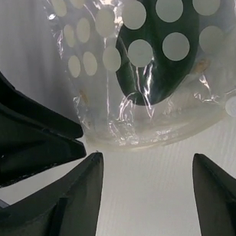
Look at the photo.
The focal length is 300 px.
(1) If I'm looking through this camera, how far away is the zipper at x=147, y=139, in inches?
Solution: 11.1 in
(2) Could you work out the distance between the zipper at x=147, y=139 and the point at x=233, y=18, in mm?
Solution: 129 mm
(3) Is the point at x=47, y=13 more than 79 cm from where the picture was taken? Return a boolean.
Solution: False
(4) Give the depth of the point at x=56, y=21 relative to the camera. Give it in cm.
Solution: 31.7 cm
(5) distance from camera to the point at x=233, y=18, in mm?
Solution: 220 mm
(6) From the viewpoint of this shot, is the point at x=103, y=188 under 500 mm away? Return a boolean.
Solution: True
